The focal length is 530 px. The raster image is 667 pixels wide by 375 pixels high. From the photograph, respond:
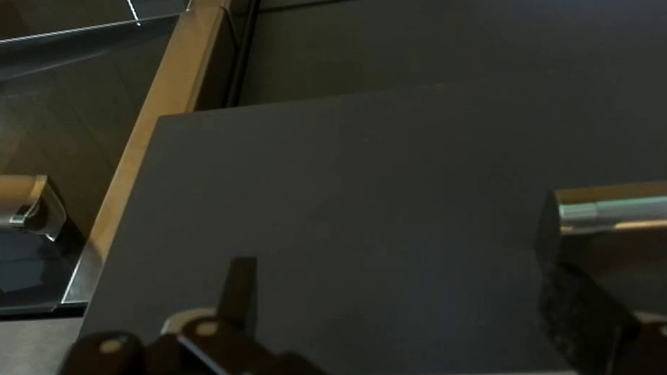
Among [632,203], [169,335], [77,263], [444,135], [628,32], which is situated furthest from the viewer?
[628,32]

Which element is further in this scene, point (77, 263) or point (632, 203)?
point (77, 263)

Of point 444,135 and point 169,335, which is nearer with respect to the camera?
point 169,335

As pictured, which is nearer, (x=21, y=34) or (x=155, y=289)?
(x=155, y=289)

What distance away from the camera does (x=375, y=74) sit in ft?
1.532

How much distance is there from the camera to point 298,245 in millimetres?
198

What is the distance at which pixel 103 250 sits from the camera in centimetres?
27.5

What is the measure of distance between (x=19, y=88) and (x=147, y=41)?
119mm

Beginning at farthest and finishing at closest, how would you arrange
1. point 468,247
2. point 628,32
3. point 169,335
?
1. point 628,32
2. point 468,247
3. point 169,335

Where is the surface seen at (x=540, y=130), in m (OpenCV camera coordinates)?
(0.083, -0.023, 0.222)

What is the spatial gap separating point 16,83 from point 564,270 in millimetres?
479

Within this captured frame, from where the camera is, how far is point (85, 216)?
305 millimetres

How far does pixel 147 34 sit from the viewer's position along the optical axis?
19.72 inches

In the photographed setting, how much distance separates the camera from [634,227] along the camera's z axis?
0.157 m

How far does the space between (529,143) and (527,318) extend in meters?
0.079

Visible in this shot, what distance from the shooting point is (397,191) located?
21.0 cm

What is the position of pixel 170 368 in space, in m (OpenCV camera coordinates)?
(-0.035, 0.038, 0.108)

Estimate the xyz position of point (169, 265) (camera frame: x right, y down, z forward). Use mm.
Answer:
(-63, 30, 198)

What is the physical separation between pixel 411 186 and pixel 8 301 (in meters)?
0.211

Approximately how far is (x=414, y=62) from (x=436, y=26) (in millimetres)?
60

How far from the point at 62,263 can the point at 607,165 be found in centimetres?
26.2

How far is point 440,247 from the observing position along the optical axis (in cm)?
19.0

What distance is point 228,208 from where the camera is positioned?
21.5cm
